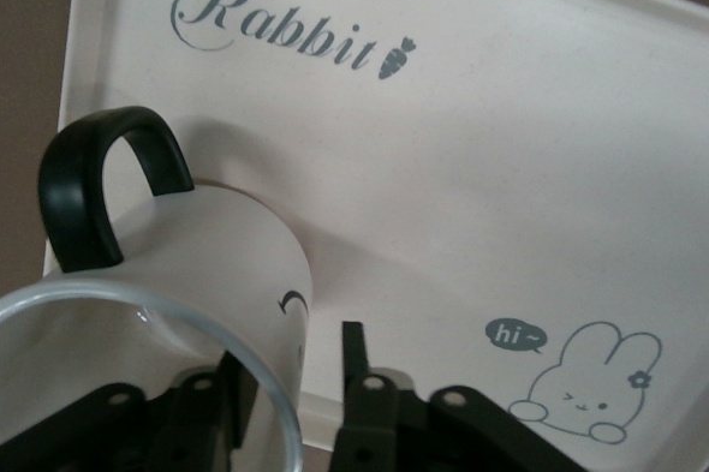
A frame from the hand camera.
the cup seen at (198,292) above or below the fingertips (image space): Above
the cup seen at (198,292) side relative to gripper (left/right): Left
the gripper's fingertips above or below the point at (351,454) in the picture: Above
